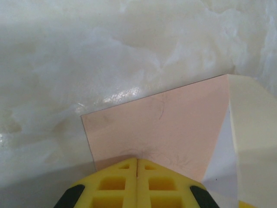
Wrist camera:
Distance from camera to the spot at (254, 40) minus distance to the spot at (136, 86): what is it? Tell me briefly.
Around 58 millimetres deeper.

Distance from camera to the letter near (221, 162) minus distance to the spot at (108, 72): what is it? Tell me briefly.
Around 39 millimetres deeper.

Distance from camera to the spot at (167, 113) minus distance to the spot at (100, 189): what is it? Tell me briefly.
Around 36 millimetres deeper.

Distance from camera to the spot at (257, 76) minus distance to the spot at (86, 89): what is it? Tell me briefly.
Around 73 millimetres deeper.

